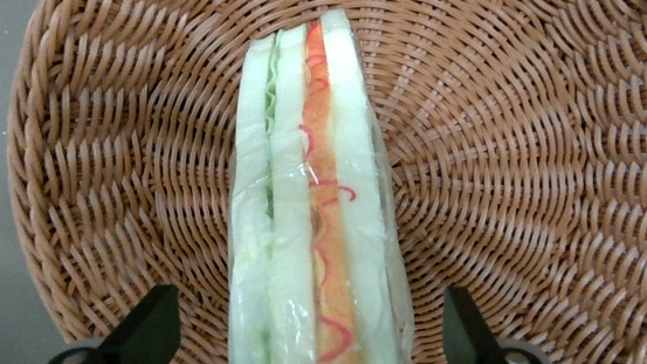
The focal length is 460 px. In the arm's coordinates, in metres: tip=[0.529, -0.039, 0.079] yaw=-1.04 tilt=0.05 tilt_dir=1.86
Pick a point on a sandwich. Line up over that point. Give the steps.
Sandwich: pixel (316, 247)
Where the gripper would land: (314, 294)
Gap right in the image ≈ 0.004 m
Gap up in the image ≈ 0.028 m
Image right, in the arm's axes = (cos(yaw), sin(yaw)) = (cos(-1.04), sin(-1.04)) = (0.506, -0.862)
Image up, in the arm's axes = (-sin(yaw), cos(yaw)) = (0.862, 0.506)
Move = gap right · image right + gap up · image up = 0.004 · (0.506, -0.862) + 0.028 · (0.862, 0.506) = (0.026, 0.011) m
New position = tip + move = (0.529, -0.039) + (0.026, 0.011) = (0.555, -0.028) m
Length of the move = √(0.026² + 0.011²) = 0.028 m
Lined up already (within 0.02 m)? 0.028 ≥ 0.02, so no
